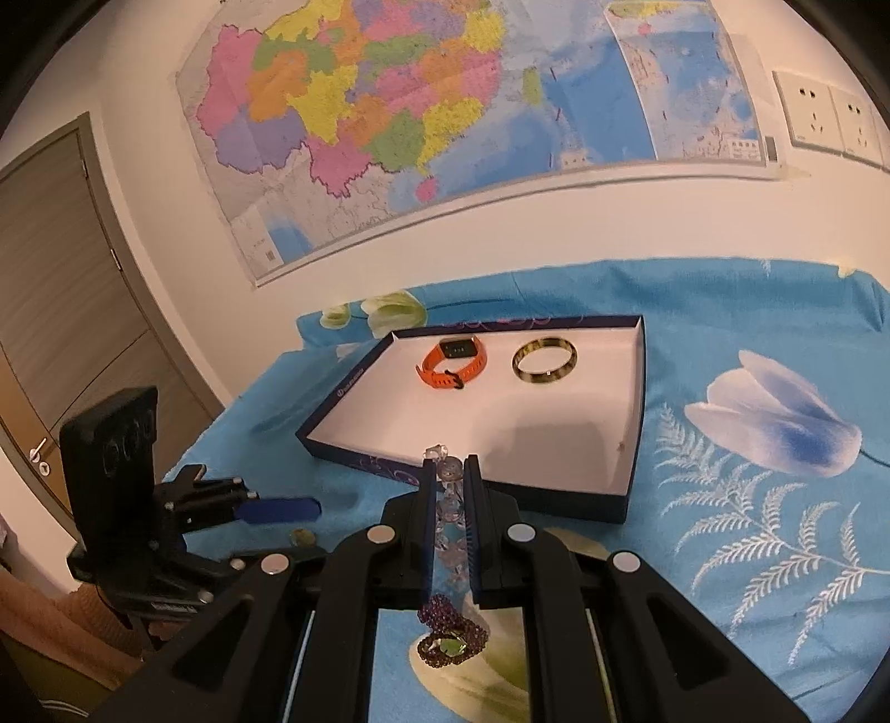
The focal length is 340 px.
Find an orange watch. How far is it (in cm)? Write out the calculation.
Pixel: (468, 347)
Opposite edges: (428, 384), (479, 341)
Span in the image = sqrt((479 - 428)^2 + (384 - 341)^2) = 67 px
Physical span: about 6.9 cm
Depth = focal length * physical span / span in the image = 340 * 6.9 / 67 = 35.0 cm
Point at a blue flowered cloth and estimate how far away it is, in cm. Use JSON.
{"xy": [724, 462], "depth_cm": 16.2}
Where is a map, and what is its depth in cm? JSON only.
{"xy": [335, 119], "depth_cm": 34.8}
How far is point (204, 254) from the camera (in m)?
0.70
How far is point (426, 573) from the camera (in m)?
0.07
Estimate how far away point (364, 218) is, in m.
0.45
